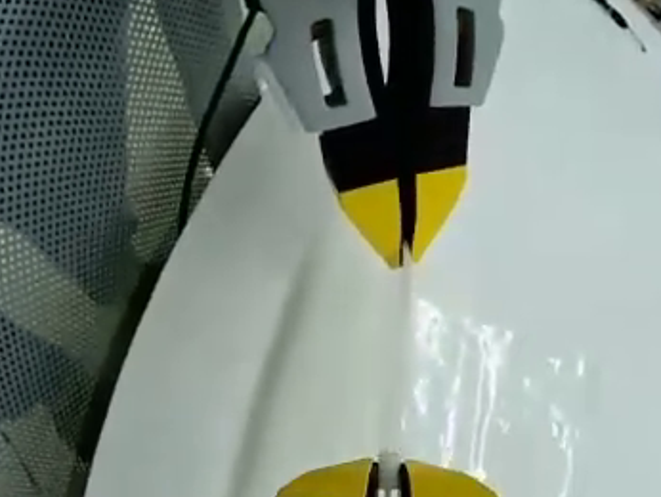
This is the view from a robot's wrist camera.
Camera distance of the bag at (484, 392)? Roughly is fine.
approximately 0.21 m
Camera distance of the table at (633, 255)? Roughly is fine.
approximately 0.32 m
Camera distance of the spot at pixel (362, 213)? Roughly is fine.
approximately 0.15 m
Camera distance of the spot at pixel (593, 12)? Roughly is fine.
approximately 0.62 m
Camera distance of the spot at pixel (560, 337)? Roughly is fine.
approximately 0.25 m
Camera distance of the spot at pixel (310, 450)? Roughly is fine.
approximately 0.17 m
